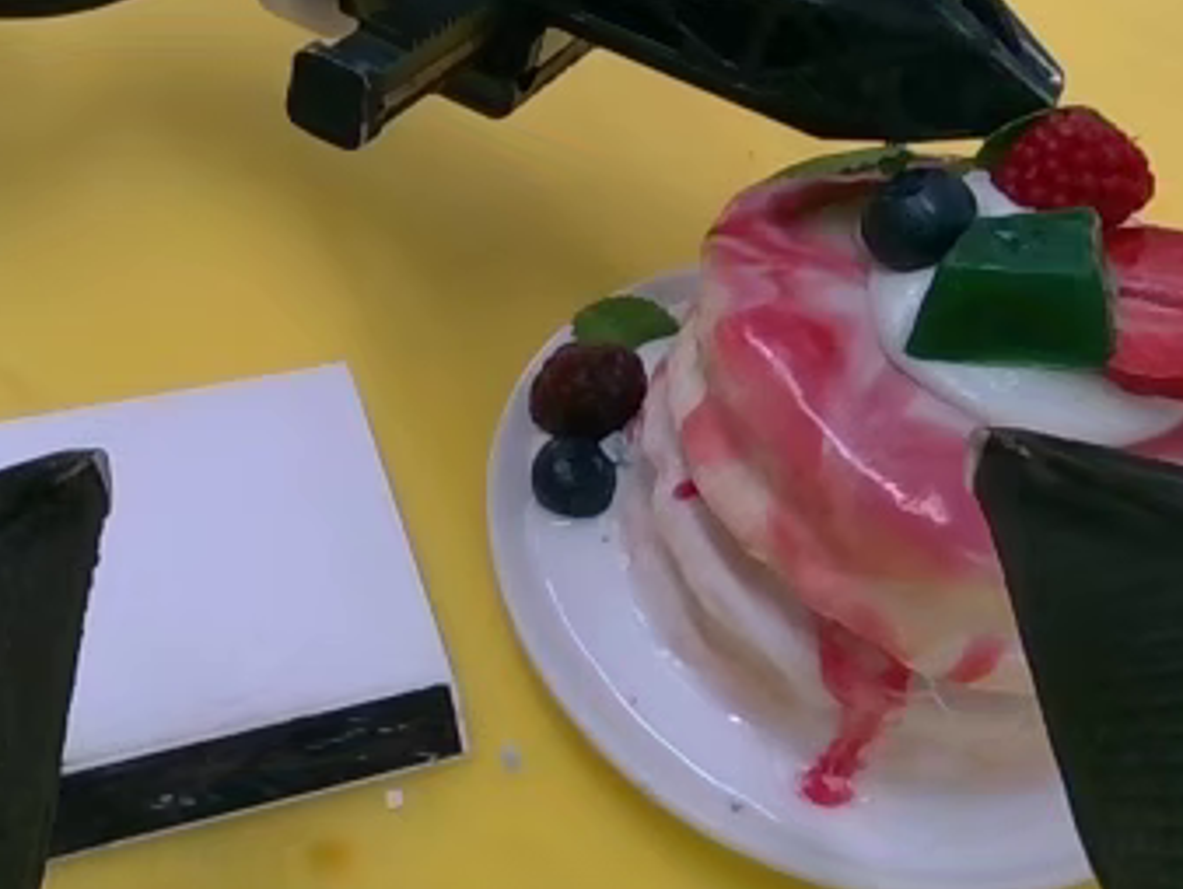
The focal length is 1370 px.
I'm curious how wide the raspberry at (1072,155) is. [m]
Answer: 0.018 metres
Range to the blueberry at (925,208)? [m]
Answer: 0.173 metres
